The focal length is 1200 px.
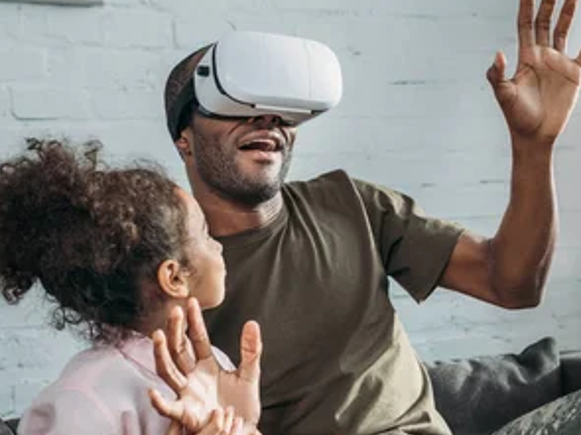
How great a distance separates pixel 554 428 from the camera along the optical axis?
1.42 m

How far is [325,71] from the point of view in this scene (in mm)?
1748

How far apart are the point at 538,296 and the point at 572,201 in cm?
98

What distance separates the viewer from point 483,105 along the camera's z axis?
2.73 m

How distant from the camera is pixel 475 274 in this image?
189 centimetres

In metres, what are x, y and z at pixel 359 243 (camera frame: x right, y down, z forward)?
(0.11, 0.04, 1.89)

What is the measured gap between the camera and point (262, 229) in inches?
73.1

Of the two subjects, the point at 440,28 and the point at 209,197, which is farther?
the point at 440,28

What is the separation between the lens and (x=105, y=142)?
7.85 ft

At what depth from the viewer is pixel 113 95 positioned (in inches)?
94.9

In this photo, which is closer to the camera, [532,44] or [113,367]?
[113,367]

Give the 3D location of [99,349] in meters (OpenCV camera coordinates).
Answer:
(-0.23, 0.16, 1.49)

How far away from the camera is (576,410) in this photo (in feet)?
4.62

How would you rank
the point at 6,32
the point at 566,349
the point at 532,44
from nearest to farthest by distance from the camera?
1. the point at 532,44
2. the point at 6,32
3. the point at 566,349

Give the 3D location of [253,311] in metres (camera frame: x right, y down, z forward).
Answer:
(-0.05, 0.14, 1.77)

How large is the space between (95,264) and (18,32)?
1026mm

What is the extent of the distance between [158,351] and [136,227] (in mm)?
215

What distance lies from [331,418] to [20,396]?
83 centimetres

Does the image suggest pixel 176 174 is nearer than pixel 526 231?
No

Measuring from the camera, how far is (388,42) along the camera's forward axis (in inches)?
105

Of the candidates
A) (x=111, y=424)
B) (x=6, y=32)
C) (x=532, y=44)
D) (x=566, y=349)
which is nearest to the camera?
(x=111, y=424)

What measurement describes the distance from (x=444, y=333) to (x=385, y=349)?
0.87 m

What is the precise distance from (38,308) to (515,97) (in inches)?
41.0
